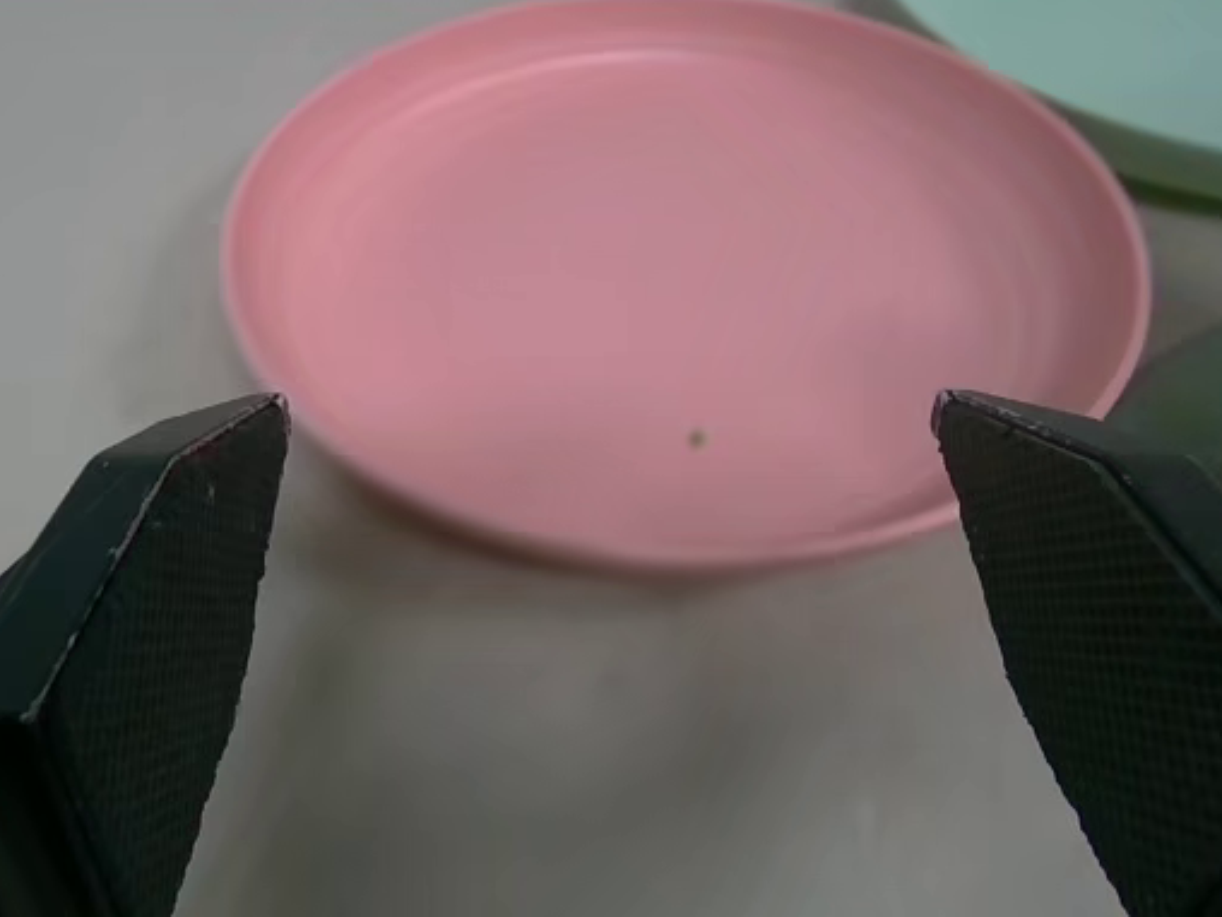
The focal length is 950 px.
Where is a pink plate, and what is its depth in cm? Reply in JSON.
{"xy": [626, 277], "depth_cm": 21.7}
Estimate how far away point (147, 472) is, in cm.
7.5
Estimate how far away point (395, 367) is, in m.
0.20
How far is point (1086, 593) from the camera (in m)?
0.08
